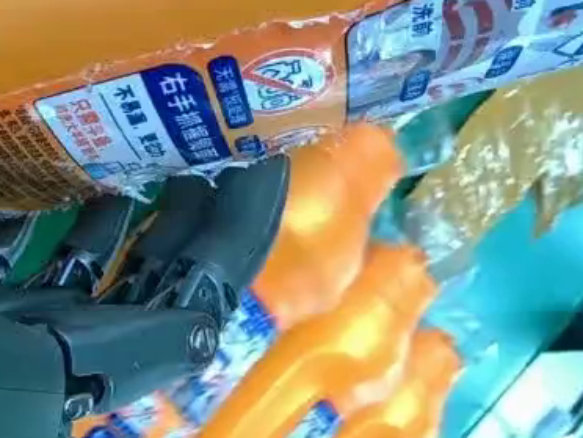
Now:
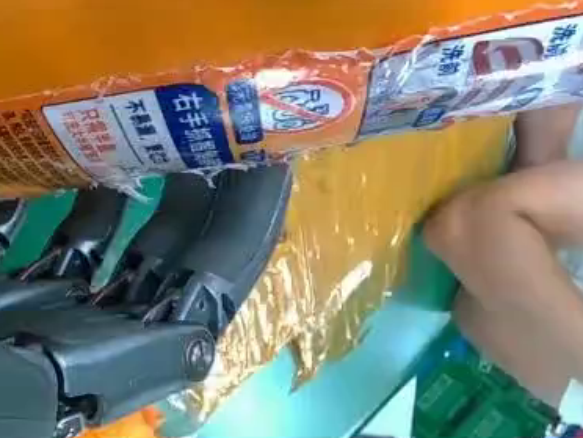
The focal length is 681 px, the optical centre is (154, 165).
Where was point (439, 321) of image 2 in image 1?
out of view
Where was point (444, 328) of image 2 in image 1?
out of view
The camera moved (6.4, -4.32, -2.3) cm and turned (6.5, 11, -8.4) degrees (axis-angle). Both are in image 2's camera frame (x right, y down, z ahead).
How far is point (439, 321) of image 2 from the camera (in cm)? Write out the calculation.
In image 1: out of view, so can't triangulate
Depth ≈ 82.9 cm
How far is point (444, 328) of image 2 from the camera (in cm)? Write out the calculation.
In image 1: out of view, so can't triangulate
Depth ≈ 85.4 cm
